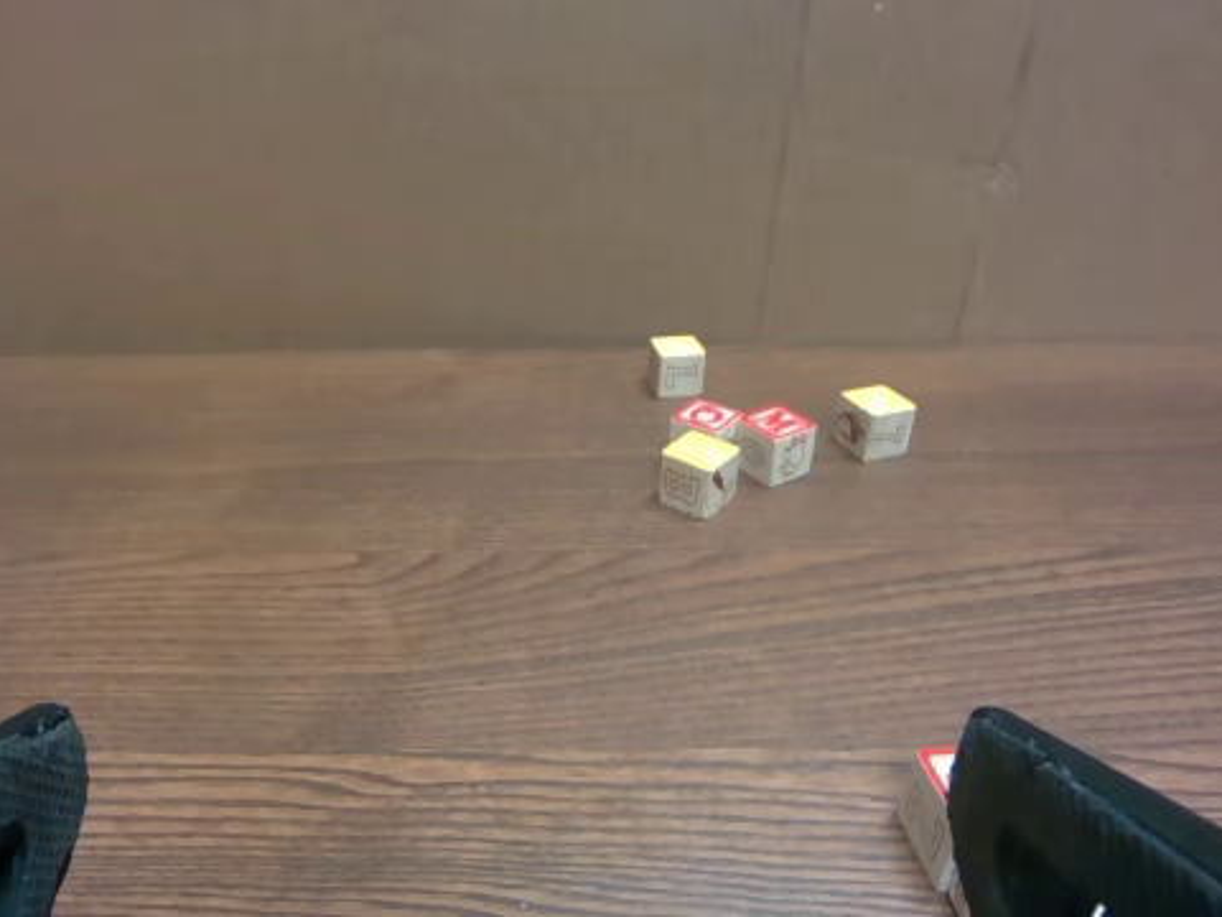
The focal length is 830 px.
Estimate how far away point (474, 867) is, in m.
0.261
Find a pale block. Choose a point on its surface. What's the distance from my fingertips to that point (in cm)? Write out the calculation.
Where the fingertips would meet: at (498, 753), depth ≈ 9.5 cm
Pale block: at (772, 431), depth ≈ 43.5 cm
Ahead = object depth − fingertip depth = 43.5 − 9.5 = 34.0 cm
Right of the fingertips ≈ 14.1 cm
Down from the fingertips ≈ -4.9 cm
Straight-line distance = √(ahead² + right² + down²) = √(34.0² + 14.1² + (-4.9)²) = 37.1 cm
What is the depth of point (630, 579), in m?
0.382
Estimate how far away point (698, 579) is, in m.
0.381
